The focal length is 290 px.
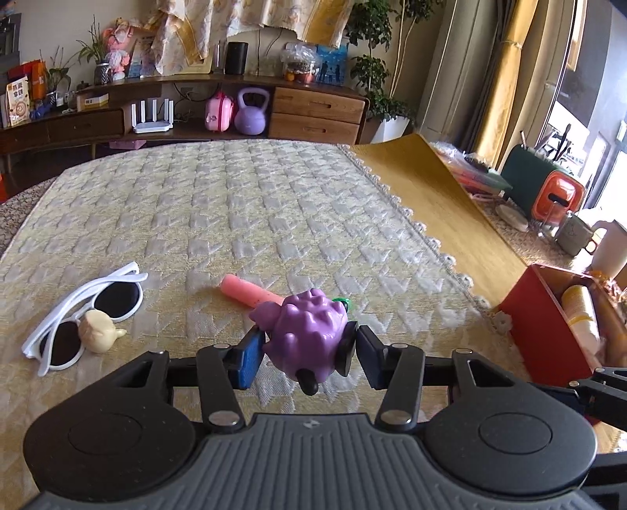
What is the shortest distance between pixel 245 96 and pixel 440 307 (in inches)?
60.55

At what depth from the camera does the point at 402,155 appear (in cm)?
54.4

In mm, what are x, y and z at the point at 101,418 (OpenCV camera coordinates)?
(-50, 38, 49)

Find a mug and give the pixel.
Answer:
(574, 234)

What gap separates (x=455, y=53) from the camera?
3.930ft

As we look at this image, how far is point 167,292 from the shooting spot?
0.216m

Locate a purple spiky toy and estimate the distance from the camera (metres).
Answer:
(310, 334), 0.125 metres

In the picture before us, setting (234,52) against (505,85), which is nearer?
(505,85)

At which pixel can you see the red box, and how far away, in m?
(541,330), 0.205 m

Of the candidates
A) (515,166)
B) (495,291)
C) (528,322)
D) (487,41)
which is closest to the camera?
(528,322)

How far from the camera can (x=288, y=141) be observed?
530 millimetres

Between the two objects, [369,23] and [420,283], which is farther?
[369,23]

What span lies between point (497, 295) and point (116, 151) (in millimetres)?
1948

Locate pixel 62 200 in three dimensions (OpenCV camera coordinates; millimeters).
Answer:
(-329, -80, 279)

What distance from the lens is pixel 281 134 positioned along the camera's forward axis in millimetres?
1474

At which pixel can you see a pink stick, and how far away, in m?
(251, 292), 0.216 m

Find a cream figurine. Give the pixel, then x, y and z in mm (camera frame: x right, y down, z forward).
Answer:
(98,332), at (-137, 46, 150)

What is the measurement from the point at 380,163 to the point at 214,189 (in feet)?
1.080

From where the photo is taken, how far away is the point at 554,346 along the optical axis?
0.606ft

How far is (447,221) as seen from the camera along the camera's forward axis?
0.403m

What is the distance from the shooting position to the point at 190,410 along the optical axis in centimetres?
15.1

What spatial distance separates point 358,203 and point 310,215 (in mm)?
82
